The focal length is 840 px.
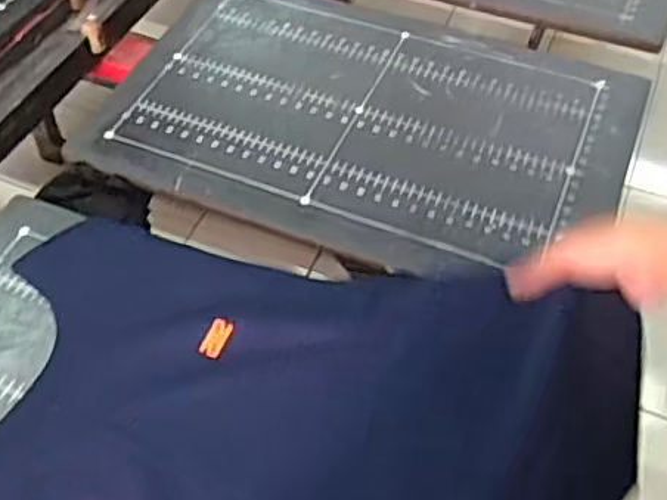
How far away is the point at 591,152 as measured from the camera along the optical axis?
98.0 cm

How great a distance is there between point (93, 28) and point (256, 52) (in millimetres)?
212

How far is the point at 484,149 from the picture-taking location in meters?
0.984

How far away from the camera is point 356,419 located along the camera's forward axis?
2.302 feet

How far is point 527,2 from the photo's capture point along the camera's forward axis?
1.182 m

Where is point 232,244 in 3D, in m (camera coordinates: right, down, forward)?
(-0.112, -0.007, 0.932)

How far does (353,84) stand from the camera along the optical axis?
41.86 inches

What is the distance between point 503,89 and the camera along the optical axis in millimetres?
1052

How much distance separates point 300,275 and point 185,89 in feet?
1.030

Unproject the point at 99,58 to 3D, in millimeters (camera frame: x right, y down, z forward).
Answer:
(-305, -250, 1074)

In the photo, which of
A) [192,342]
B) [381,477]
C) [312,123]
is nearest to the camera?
[381,477]

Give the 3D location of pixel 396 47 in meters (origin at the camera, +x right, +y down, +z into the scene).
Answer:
(0.083, -0.268, 1.111)

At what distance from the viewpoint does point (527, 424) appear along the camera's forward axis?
2.260 feet

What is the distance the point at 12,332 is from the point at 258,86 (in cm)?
43.4

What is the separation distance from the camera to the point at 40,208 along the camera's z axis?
2.979 feet

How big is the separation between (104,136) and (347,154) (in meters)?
0.291

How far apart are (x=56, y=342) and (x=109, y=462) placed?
0.141m

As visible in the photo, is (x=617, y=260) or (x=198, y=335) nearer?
(x=617, y=260)

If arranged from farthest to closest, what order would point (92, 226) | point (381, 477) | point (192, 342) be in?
point (92, 226), point (192, 342), point (381, 477)

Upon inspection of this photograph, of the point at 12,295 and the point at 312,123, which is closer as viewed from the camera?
the point at 12,295

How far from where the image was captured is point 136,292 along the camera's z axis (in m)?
0.824

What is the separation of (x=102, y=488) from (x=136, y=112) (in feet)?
1.587
